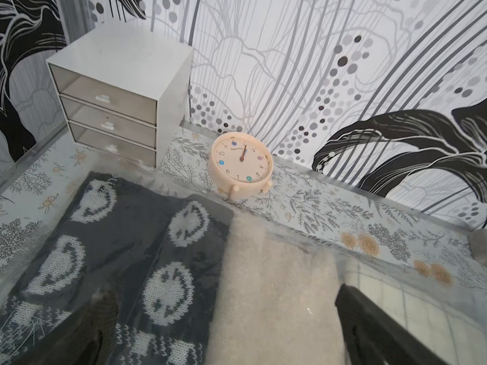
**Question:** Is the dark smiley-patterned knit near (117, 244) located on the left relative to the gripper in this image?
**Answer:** yes

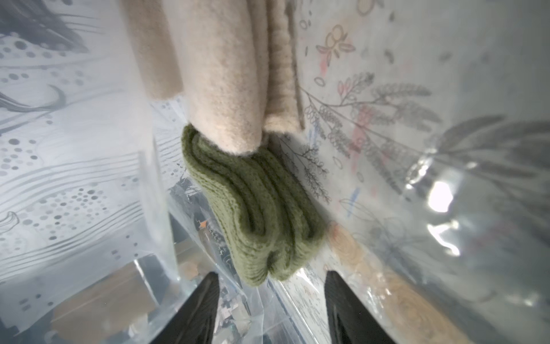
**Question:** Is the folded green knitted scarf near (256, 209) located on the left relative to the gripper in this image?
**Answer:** yes

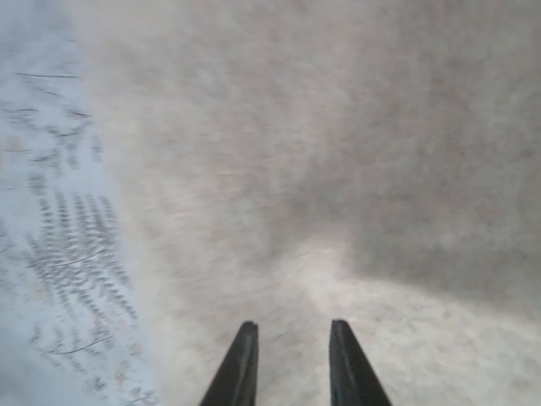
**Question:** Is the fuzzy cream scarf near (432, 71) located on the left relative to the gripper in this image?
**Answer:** no

